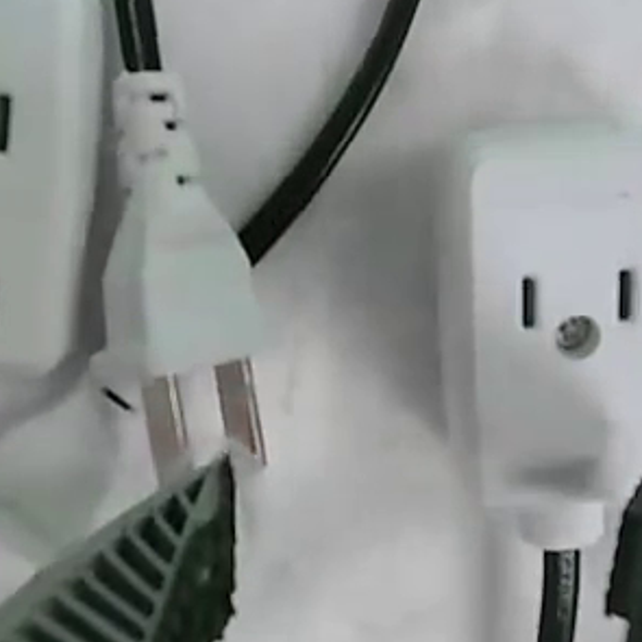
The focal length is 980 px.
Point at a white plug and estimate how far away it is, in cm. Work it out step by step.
Pixel: (562, 212)
Opposite edges: (562, 125), (562, 549)
Apparent span = 549 - 125 = 424 px
True span ≈ 5.8 cm
Distance = focal length · true span / apparent span = 980 · 5.8 / 424 = 13.4 cm
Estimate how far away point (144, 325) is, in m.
0.126
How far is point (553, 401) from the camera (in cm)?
12.9
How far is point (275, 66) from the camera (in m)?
0.137
